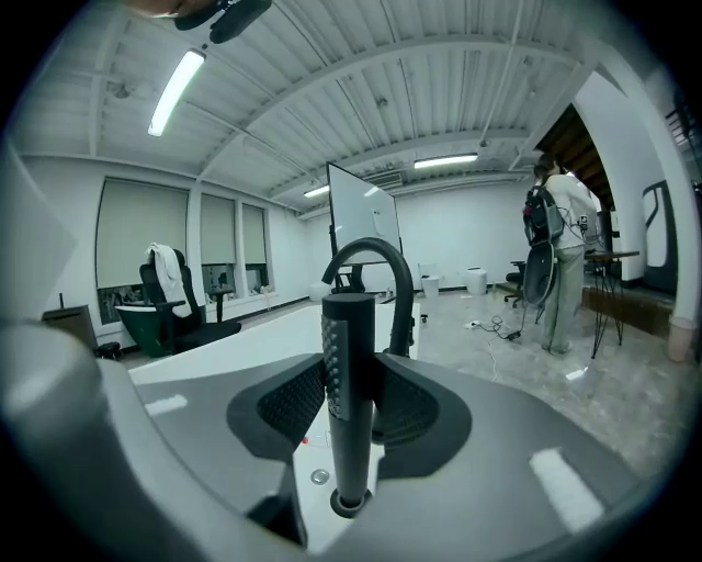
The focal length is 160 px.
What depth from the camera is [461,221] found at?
3404 millimetres

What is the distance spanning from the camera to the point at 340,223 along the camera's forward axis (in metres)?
1.28

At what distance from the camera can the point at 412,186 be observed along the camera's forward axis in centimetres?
344.9

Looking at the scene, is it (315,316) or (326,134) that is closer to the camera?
(315,316)

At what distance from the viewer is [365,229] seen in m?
1.54

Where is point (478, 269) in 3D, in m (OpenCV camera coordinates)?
(2.766, -0.120, 3.130)

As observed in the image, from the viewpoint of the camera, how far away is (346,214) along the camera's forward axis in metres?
1.34

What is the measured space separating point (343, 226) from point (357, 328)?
1290mm

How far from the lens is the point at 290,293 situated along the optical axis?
169.19 inches

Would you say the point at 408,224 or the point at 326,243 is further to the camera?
the point at 326,243

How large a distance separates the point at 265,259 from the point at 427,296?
12.791ft

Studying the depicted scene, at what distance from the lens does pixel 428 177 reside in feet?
11.64

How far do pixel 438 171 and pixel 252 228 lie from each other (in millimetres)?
4594

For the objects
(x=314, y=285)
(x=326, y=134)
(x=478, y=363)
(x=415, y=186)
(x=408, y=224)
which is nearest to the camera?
(x=478, y=363)

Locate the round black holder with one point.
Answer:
(348, 504)

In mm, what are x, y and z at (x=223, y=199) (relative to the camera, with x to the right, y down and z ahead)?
(-2723, -1599, 2813)

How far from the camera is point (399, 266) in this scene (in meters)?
0.23

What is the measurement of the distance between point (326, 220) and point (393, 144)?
273.7 cm
